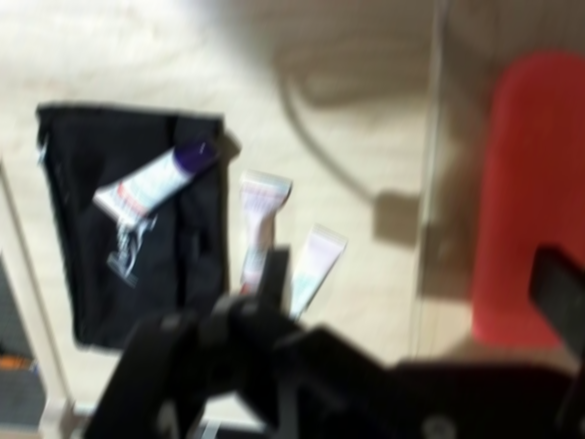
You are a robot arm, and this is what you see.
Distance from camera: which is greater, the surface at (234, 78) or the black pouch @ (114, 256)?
black pouch @ (114, 256)
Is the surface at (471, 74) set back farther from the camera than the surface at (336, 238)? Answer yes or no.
no
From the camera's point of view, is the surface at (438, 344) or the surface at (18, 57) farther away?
surface at (18, 57)
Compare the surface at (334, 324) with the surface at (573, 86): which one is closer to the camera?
surface at (573, 86)
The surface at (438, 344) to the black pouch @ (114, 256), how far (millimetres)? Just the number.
206
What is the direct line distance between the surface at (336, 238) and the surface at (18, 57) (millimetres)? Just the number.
212
